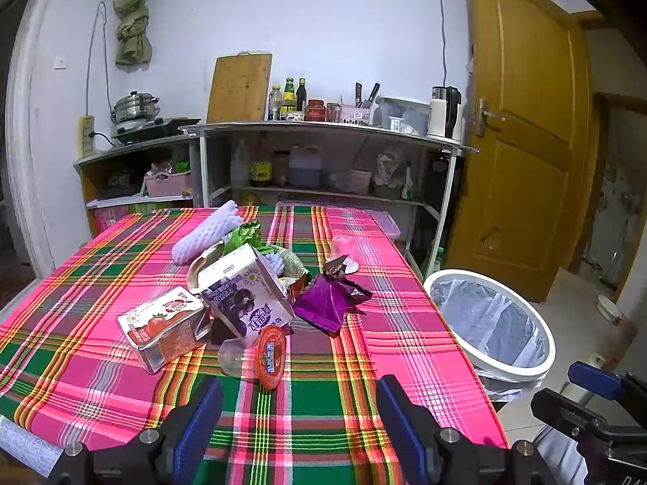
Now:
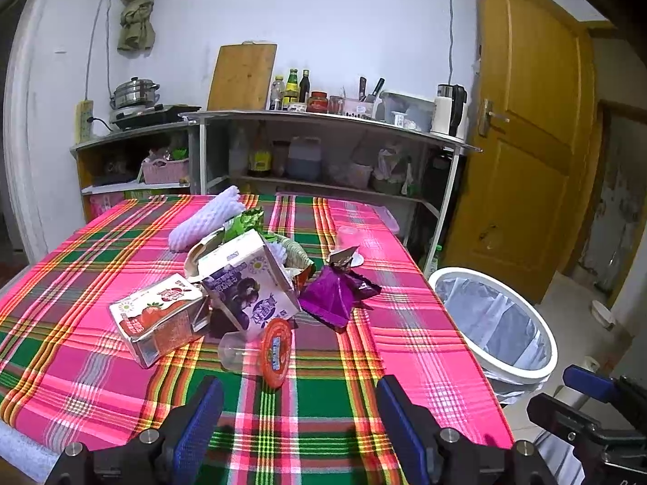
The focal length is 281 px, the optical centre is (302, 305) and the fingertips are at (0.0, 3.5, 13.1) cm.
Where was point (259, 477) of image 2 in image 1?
[254, 471]
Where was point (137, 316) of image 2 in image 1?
[144, 326]
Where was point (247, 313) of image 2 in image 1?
[244, 322]
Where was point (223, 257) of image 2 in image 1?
[220, 271]
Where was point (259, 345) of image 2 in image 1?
[255, 350]
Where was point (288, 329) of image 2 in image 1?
[282, 335]
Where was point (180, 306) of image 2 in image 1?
[182, 316]
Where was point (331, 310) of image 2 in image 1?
[325, 316]
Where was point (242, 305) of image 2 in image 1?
[239, 314]
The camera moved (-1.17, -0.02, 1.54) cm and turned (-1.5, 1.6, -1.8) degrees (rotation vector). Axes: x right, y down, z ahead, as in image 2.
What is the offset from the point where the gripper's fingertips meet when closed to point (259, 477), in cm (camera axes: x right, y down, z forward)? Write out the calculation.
Same point in image 1: (254, 471)
Lens distortion: significant, but it mostly cancels in the depth
With the camera's turn undone = (254, 471) rotated by (1.5, -1.6, 1.8) degrees = (242, 460)
Disparity in x = 242 - 259 = -17 px
Pixels from centre = 242 - 302 = -60 px
Depth = (focal length * move right - pixels from centre * move ahead) / disparity = (281 * (-1.17) - (-60) * 1.54) / (-17) = (-328.77 - (-92.4)) / (-17) = -236.37 / (-17) = 13.9 cm
Right of the camera ≈ -2.5 cm
Down from the camera ≈ 10.0 cm
From the fingertips = (right, down, depth) - fingertips = (-2.5, 10.0, 13.9) - (0.0, 3.5, 13.1) = (-2.5, 6.5, 0.8) cm
Would the fingertips close on that exact spot? no
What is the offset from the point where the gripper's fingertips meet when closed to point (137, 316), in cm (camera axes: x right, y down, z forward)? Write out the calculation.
Same point in image 1: (144, 326)
Lens distortion: too large to triangulate
Depth ≈ 18.9 cm
Right of the camera ≈ -12.6 cm
Down from the camera ≈ 0.8 cm
From the fingertips = (right, down, depth) - fingertips = (-12.6, 0.8, 18.9) - (0.0, 3.5, 13.1) = (-12.6, -2.7, 5.8) cm
Would the fingertips close on that exact spot? no
